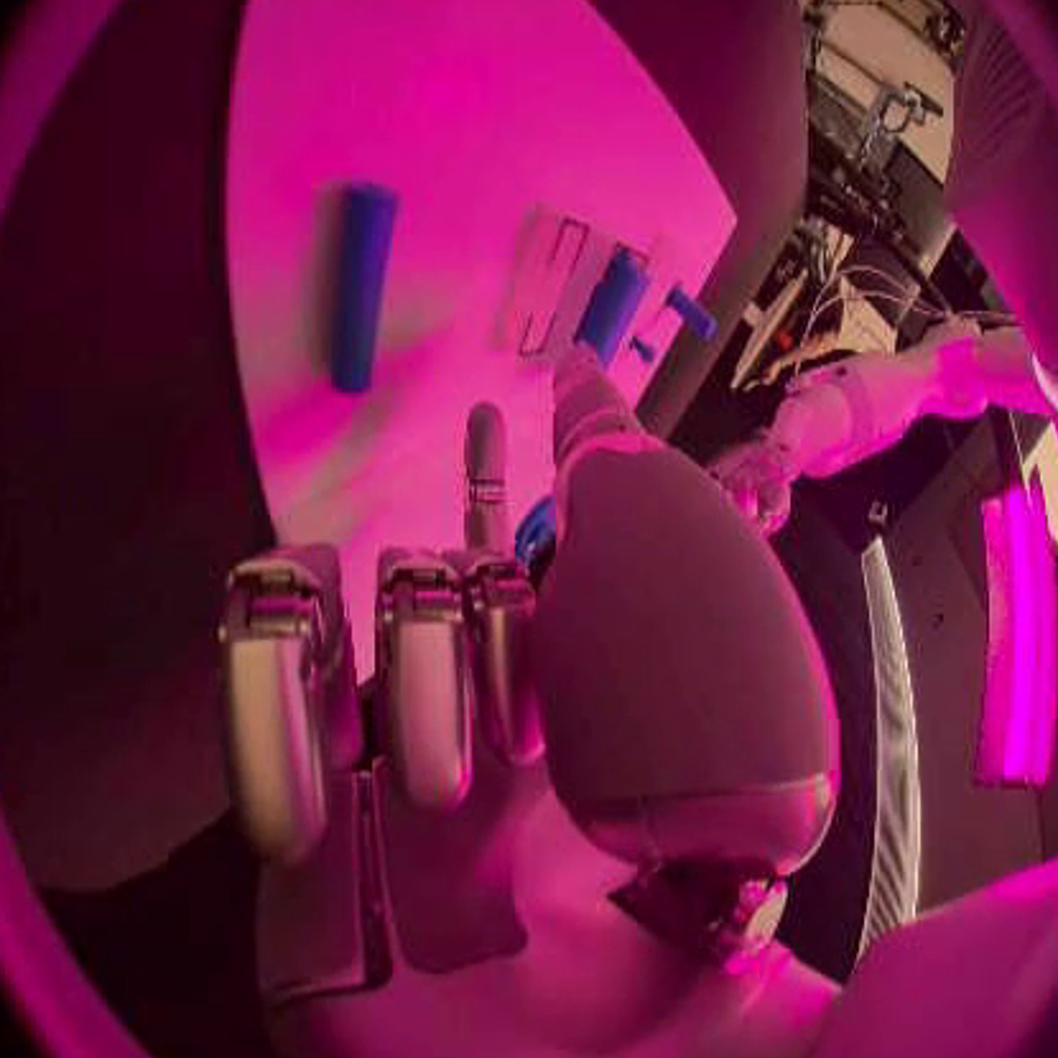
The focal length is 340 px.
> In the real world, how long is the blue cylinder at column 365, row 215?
49 mm
